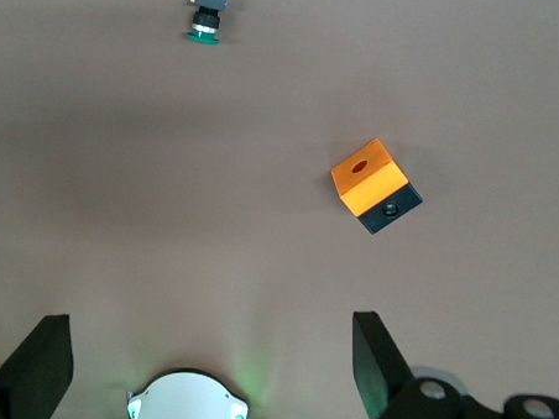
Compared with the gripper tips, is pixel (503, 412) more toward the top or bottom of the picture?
Bottom.
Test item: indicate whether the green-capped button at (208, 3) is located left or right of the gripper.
Left.
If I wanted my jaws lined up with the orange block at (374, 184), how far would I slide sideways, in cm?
Right: 15.8 cm.
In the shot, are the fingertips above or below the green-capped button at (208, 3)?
Below.
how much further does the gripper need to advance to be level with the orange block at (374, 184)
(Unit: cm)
36.4 cm.
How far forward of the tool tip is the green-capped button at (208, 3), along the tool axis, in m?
0.371 m.
